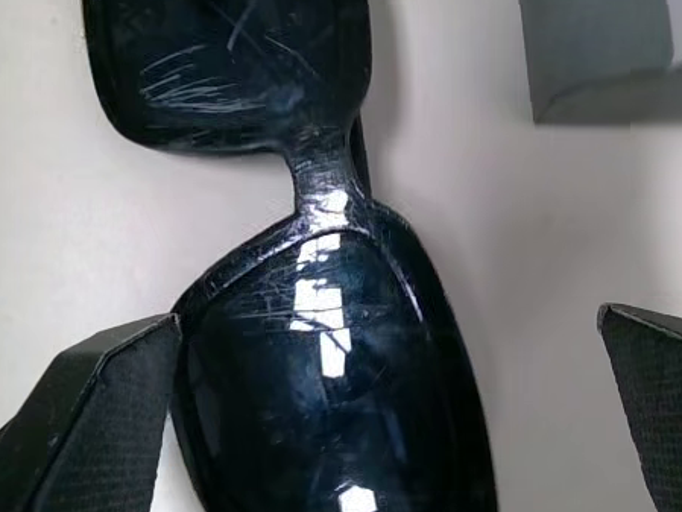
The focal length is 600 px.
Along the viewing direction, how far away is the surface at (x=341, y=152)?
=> 11 centimetres
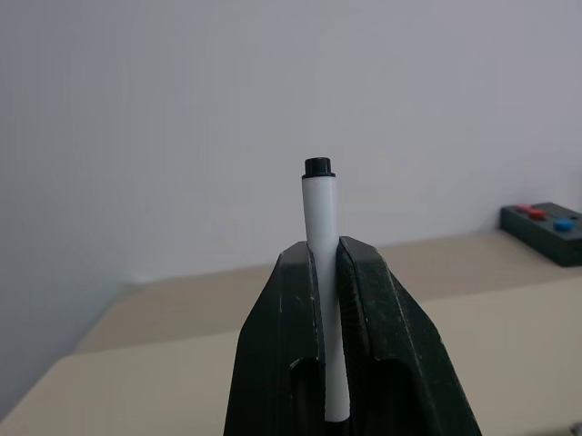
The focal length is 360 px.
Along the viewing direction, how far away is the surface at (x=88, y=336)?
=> 45 centimetres
